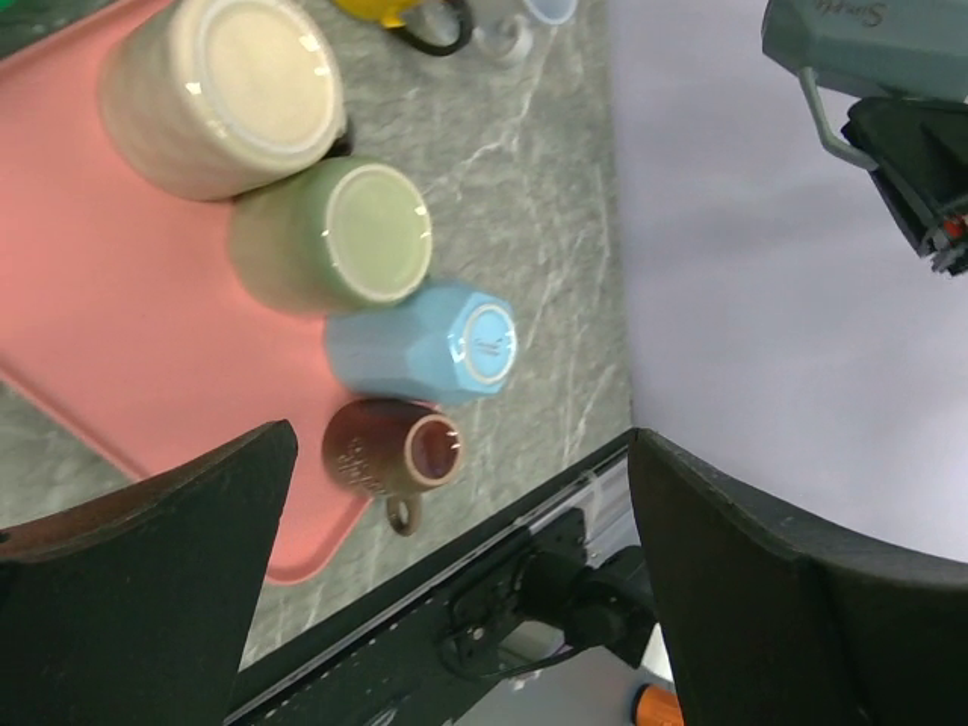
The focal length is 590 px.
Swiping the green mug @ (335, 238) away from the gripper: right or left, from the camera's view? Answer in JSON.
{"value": "left"}

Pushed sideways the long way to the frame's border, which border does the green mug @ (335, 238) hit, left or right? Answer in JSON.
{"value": "right"}

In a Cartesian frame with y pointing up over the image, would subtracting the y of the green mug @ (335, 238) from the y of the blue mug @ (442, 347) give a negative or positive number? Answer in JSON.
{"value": "negative"}

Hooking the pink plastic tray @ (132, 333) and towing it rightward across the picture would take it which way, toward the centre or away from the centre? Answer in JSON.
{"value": "toward the centre"}

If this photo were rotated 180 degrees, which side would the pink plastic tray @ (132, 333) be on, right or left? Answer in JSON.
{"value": "right"}

